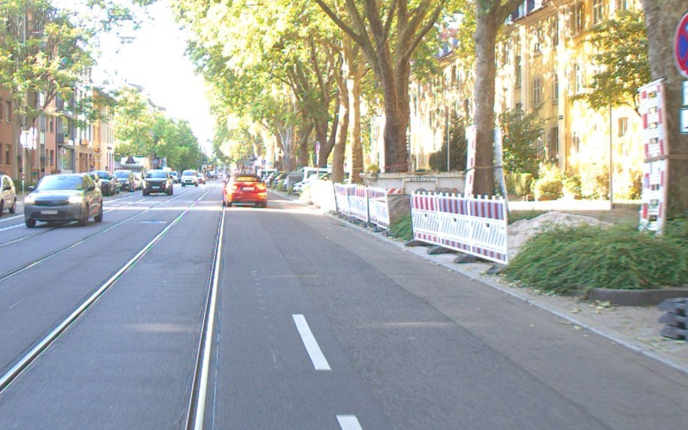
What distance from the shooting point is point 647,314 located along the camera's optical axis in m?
11.3

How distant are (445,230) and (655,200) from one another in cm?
600

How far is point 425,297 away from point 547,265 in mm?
1820

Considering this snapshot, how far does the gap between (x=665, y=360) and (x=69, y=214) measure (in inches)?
840

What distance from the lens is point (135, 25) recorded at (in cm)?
6479

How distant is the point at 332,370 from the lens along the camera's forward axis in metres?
7.90

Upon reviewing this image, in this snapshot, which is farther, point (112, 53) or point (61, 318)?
point (112, 53)

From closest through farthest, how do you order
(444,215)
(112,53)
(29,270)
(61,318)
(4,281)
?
(61,318) < (4,281) < (29,270) < (444,215) < (112,53)

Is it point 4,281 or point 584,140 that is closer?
point 4,281

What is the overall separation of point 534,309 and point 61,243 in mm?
11898

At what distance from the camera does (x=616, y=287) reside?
12324 mm

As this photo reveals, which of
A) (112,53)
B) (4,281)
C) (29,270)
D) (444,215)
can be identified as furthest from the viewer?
(112,53)

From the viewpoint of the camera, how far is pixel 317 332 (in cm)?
969

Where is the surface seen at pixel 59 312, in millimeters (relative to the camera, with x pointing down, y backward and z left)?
(1017, -10708, 3073)

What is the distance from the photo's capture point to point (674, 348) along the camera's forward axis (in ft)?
30.7

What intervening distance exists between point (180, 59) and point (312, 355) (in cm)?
5764

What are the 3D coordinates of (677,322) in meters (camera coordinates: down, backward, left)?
(0.95, -9.82, -3.12)

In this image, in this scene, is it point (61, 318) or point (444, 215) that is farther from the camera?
point (444, 215)

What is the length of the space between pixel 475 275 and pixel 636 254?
3688mm

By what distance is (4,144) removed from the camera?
218 feet

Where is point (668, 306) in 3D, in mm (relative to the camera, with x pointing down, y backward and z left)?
(821, -9904, -3068)

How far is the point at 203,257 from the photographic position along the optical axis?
17.9m

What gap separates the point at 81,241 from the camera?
865 inches
